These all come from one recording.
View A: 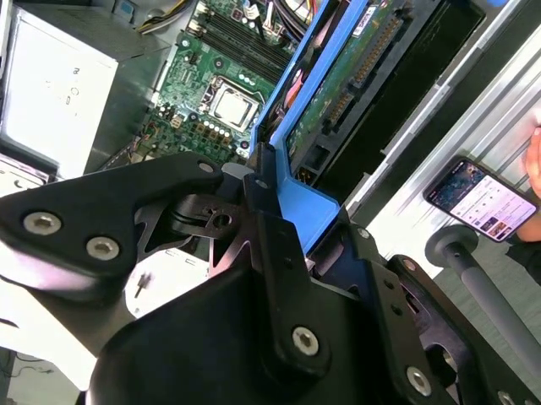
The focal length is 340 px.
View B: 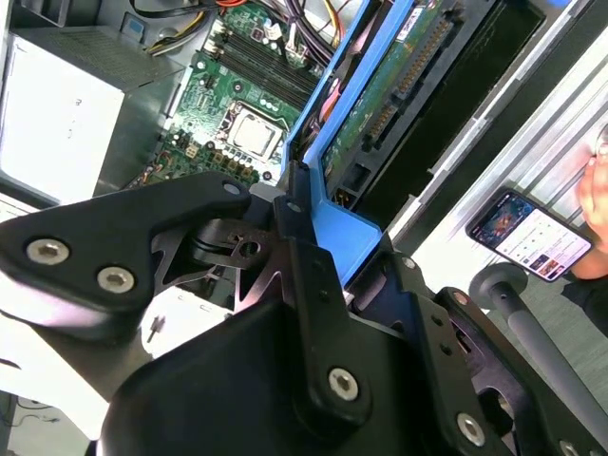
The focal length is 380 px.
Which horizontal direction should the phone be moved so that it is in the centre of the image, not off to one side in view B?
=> left
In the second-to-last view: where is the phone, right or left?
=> right
